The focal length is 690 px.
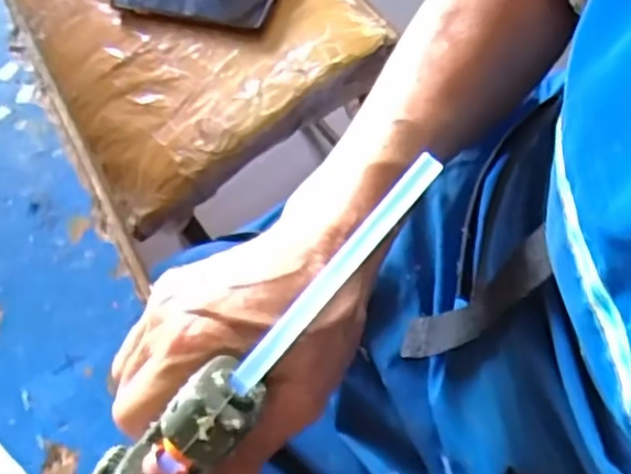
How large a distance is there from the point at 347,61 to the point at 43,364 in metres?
0.403

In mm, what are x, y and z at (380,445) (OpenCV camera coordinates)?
(36, 115, 383)

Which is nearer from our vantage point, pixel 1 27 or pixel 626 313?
pixel 626 313

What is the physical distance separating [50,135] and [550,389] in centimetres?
28.8

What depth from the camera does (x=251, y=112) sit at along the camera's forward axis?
2.065ft

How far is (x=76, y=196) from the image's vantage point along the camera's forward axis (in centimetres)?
36.4

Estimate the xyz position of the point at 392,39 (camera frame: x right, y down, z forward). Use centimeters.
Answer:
(7.4, -18.8, 64.0)

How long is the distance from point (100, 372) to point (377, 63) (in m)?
0.417

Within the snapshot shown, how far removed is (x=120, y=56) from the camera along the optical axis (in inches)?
27.09

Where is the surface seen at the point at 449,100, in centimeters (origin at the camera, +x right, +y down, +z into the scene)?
(6.1, -6.1, 30.2)

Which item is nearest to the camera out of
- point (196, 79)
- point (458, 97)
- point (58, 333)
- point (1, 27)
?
point (458, 97)

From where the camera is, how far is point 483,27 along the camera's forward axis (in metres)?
0.307

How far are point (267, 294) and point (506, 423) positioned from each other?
5.22 inches

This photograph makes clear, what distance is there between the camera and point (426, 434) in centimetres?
37.5

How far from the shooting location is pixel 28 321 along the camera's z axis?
1.119 feet

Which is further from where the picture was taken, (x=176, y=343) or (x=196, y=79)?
(x=196, y=79)

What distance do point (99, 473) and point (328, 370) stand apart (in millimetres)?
83

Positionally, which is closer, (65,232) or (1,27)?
(65,232)

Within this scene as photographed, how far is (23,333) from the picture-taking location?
1.111ft

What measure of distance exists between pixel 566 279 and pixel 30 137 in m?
0.292

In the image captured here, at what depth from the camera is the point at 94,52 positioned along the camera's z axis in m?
0.698

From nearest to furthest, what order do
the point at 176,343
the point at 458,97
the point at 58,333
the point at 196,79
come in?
the point at 176,343 → the point at 458,97 → the point at 58,333 → the point at 196,79

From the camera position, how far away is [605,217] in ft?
0.681
